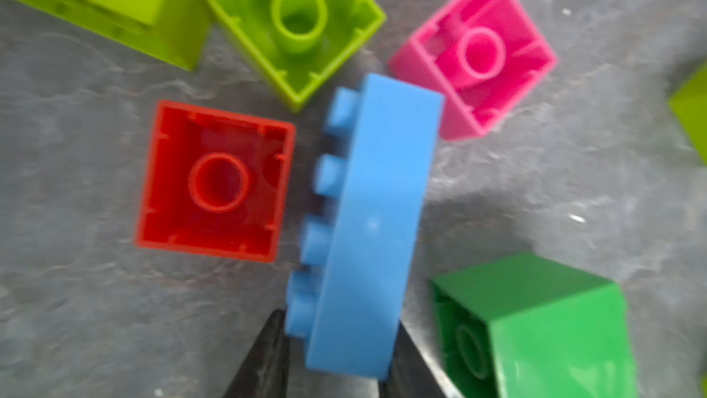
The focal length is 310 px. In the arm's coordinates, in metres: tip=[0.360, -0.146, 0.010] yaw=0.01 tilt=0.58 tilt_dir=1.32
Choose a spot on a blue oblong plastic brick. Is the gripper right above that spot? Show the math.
Blue oblong plastic brick: at (343, 296)
Going straight down, the gripper lands at: (330, 333)
Gap right in the picture: about -0.002 m
Gap up in the picture: about 0.019 m
Picture right, in the arm's axes = (cos(yaw), sin(yaw)) = (cos(0.01), sin(0.01)) = (1.000, 0.010)
Picture up, in the arm's axes = (-sin(yaw), cos(yaw)) = (-0.010, 1.000)
Move = gap right * picture right + gap up * picture up = -0.002 * (1.000, 0.010) + 0.019 * (-0.010, 1.000) = (-0.002, 0.019) m
New position = tip + move = (0.360, -0.146) + (-0.002, 0.019) = (0.358, -0.127) m
Distance to move = sqrt((-0.002)^2 + 0.019^2) = 0.019 m
Lined up (within 0.02 m)? 0.019 < 0.02, so yes
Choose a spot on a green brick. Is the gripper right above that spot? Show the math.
Green brick: at (539, 365)
Going straight down, the gripper lands at: (330, 333)
Gap right in the picture: about 0.050 m
Gap up in the picture: about 0.000 m
Picture right, in the arm's axes = (cos(yaw), sin(yaw)) = (cos(0.01), sin(0.01)) = (1.000, 0.010)
Picture up, in the arm's axes = (-sin(yaw), cos(yaw)) = (-0.010, 1.000)
Move = gap right * picture right + gap up * picture up = 0.050 * (1.000, 0.010) + 0.000 * (-0.010, 1.000) = (0.050, 0.001) m
New position = tip + move = (0.360, -0.146) + (0.050, 0.001) = (0.410, -0.145) m
Distance to move = sqrt(0.050^2 + 0.001^2) = 0.050 m
Lined up (within 0.02 m)? 0.050 >= 0.02, so no
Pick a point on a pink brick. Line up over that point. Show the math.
Pink brick: at (478, 54)
Going straight down, the gripper lands at: (330, 333)
Gap right in the picture: about 0.042 m
Gap up in the picture: about 0.079 m
Picture right, in the arm's axes = (cos(yaw), sin(yaw)) = (cos(0.01), sin(0.01)) = (1.000, 0.010)
Picture up, in the arm's axes = (-sin(yaw), cos(yaw)) = (-0.010, 1.000)
Move = gap right * picture right + gap up * picture up = 0.042 * (1.000, 0.010) + 0.079 * (-0.010, 1.000) = (0.041, 0.079) m
New position = tip + move = (0.360, -0.146) + (0.041, 0.079) = (0.401, -0.067) m
Distance to move = sqrt(0.041^2 + 0.079^2) = 0.089 m
Lined up before the move (within 0.02 m)? 0.089 >= 0.02, so no
